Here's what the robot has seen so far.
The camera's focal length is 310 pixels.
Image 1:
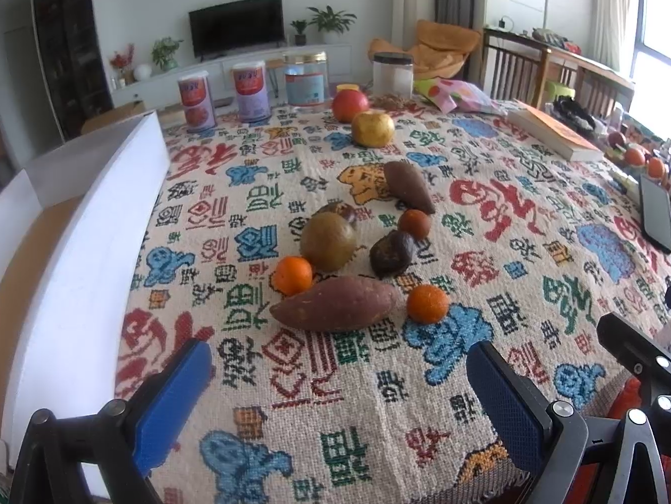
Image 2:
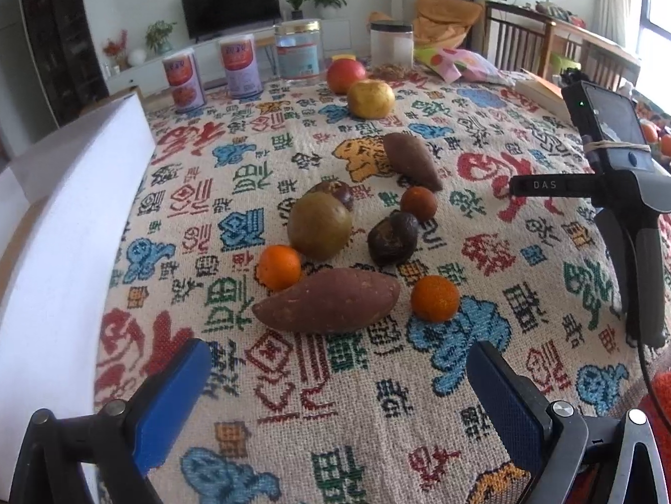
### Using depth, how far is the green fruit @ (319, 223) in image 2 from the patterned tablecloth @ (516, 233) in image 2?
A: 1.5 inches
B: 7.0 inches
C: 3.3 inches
B

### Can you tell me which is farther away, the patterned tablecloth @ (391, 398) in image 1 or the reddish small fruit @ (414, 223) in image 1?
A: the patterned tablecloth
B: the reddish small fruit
B

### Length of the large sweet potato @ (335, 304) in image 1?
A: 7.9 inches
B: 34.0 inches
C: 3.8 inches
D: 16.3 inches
C

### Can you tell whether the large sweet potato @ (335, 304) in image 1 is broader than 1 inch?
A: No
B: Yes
B

